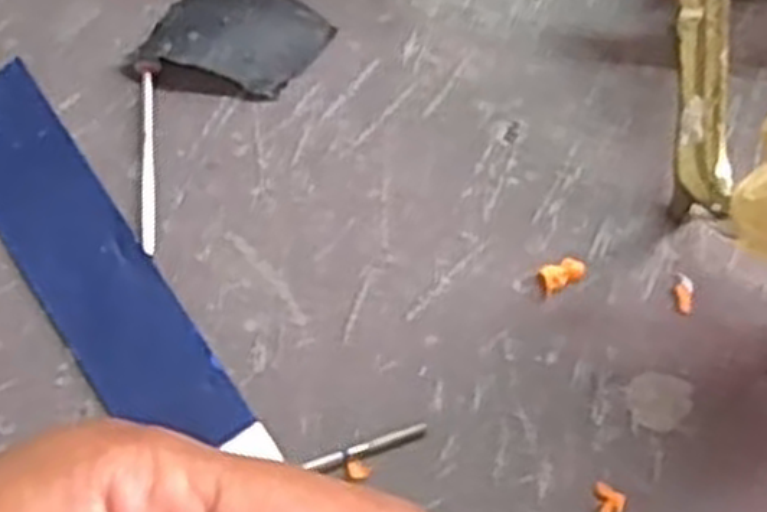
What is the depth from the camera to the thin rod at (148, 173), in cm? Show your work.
Edges: (147, 67), (147, 255)
True size across the view ≈ 3.5 cm
Size in the image = 255 - 67 = 188 px
Focal length ≈ 1130 px
Depth = focal length × true size / size in the image = 1130 × 3.5 / 188 = 21.0 cm
